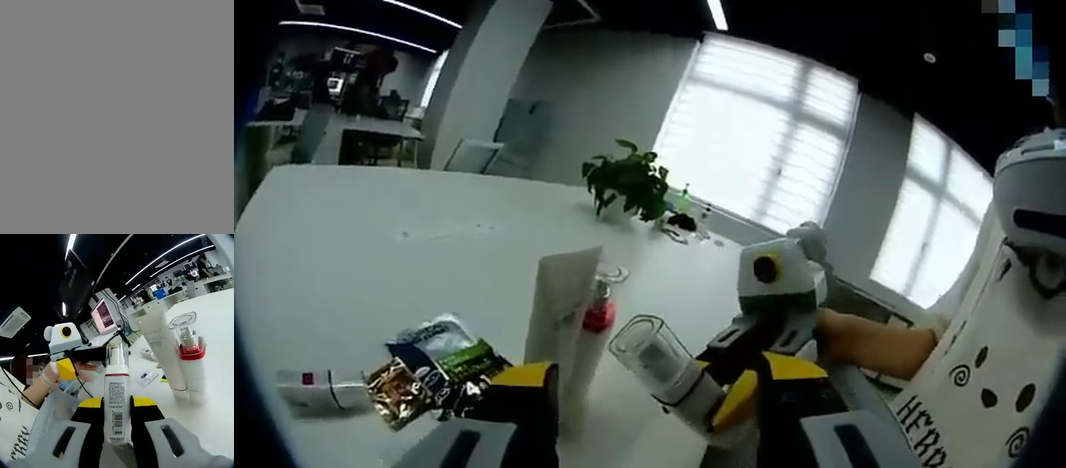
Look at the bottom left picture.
The tube at (159, 347) closer than 6 centimetres to the lens? (Y/N)
N
The white bottle at (116, 395) closer than 16 centimetres to the lens? (Y/N)
Y
The point at (116, 351) closer than 20 centimetres to the lens? (Y/N)
Y
The pump bottle at (191, 361) closer than 7 centimetres to the lens? (Y/N)
N
The point at (160, 312) closer than 5 centimetres to the lens? (Y/N)
N
